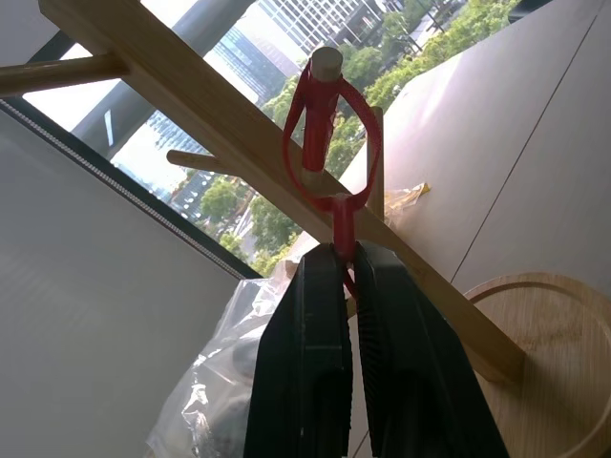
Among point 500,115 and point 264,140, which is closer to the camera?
point 264,140

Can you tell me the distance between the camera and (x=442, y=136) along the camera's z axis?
1.717ft

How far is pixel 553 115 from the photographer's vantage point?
0.354 m

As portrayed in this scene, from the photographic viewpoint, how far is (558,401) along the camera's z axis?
0.582ft

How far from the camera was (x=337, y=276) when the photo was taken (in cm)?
7.8

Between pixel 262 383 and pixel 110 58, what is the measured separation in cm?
13.6

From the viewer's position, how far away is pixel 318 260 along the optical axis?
84 mm

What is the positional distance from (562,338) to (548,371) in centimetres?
2.0

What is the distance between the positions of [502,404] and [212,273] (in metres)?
0.699

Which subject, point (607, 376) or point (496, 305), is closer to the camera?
point (607, 376)

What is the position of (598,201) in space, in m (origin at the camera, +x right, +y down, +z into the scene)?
(0.195, -0.019, 0.247)

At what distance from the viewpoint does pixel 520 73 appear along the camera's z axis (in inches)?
18.24

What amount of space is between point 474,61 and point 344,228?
654 mm

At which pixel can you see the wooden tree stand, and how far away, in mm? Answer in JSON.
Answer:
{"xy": [239, 123], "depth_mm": 159}

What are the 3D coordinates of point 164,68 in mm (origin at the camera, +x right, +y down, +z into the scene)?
(-56, -64, 148)

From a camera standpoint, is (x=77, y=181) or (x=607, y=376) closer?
(x=607, y=376)

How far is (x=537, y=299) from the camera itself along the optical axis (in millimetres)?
224

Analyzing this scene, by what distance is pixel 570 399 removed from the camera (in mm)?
174
